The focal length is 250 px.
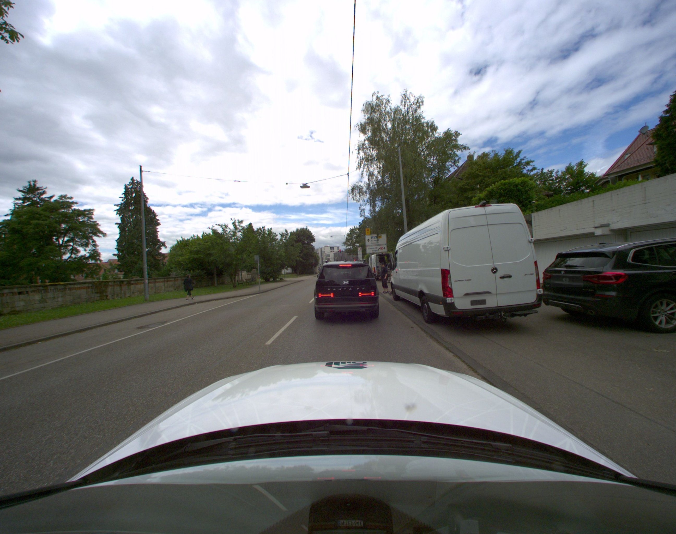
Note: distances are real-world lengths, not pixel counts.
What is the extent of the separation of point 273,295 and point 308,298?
4.54 m

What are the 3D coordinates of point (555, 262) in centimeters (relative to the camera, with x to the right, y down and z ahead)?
(492, -8, 584)

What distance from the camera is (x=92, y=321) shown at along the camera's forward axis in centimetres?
952

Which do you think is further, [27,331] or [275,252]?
[275,252]

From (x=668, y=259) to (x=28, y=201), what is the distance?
96.9m

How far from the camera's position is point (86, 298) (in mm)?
14954

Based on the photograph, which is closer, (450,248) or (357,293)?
(450,248)

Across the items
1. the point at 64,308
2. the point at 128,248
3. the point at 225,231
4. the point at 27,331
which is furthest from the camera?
the point at 128,248

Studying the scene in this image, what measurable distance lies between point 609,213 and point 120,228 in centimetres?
6026

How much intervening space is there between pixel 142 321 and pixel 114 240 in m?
47.7

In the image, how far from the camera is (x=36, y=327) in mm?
8780

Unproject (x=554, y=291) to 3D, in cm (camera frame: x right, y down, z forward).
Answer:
(481, 58, 574)

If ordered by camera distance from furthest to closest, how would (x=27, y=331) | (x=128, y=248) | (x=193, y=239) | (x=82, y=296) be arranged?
1. (x=128, y=248)
2. (x=193, y=239)
3. (x=82, y=296)
4. (x=27, y=331)

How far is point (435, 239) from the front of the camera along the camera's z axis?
5553mm

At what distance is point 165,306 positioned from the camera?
515 inches

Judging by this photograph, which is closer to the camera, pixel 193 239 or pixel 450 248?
pixel 450 248

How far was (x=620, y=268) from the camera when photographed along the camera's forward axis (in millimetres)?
4629

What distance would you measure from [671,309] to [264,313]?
9.69 m

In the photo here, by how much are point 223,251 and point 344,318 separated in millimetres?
19971

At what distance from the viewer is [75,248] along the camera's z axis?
43.4 m

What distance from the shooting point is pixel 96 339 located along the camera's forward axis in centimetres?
707

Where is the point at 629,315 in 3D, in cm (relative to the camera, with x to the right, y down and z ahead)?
(513, 88, 453)

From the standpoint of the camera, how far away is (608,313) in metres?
4.62
